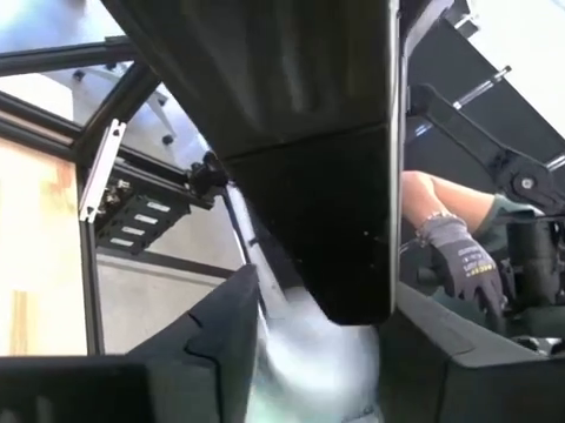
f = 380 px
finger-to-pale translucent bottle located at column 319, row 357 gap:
0.9 inches
